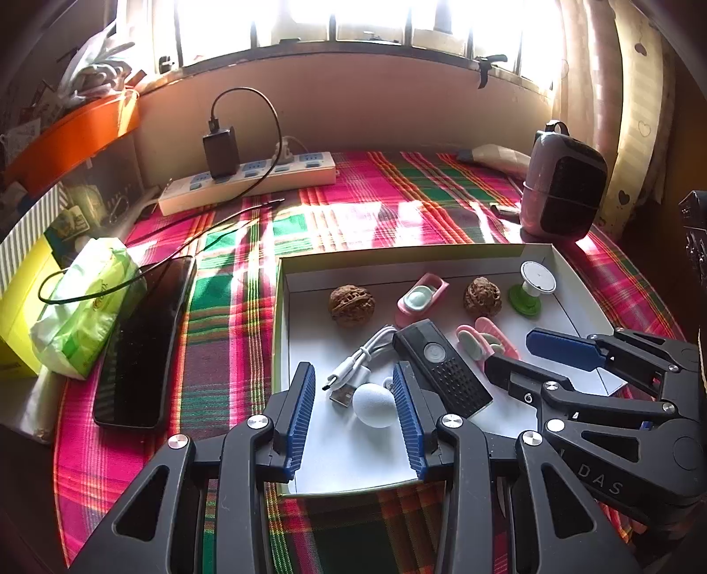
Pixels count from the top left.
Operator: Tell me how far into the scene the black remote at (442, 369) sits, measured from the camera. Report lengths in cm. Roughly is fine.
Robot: Approximately 14 centimeters
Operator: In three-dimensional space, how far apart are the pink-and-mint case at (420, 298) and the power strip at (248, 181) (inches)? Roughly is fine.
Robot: Approximately 11 inches
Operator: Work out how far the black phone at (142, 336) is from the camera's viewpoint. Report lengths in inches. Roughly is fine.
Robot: Approximately 6 inches
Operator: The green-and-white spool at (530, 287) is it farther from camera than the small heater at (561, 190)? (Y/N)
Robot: N
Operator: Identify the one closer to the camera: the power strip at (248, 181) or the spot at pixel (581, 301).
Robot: The spot at pixel (581, 301)
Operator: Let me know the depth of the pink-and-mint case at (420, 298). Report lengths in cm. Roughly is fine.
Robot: Approximately 17 centimeters
